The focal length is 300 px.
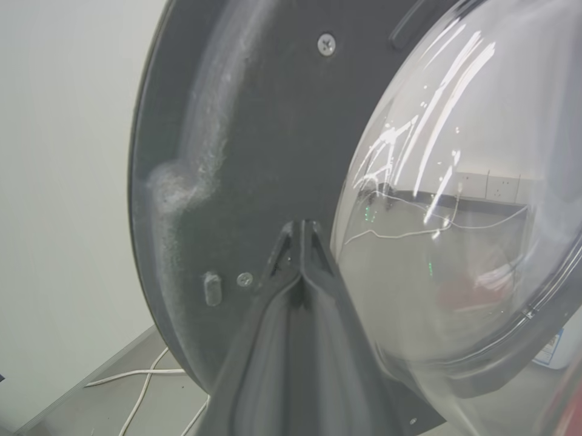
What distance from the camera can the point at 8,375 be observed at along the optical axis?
0.557 metres

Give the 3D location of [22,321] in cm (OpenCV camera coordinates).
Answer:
(-47.7, 18.5, 54.8)

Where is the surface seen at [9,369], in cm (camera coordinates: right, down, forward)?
(-51.3, 27.7, 55.6)

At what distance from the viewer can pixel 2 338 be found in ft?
1.754

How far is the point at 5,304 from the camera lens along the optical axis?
1.713 ft

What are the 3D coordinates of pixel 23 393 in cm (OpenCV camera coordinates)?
(-51.5, 33.9, 58.6)

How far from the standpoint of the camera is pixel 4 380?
55.5 cm

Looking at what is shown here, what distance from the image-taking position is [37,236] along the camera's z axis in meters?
0.519

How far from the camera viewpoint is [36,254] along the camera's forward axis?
0.527 m

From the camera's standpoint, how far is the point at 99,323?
64.3cm

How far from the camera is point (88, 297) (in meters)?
0.611

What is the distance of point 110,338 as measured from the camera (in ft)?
2.208
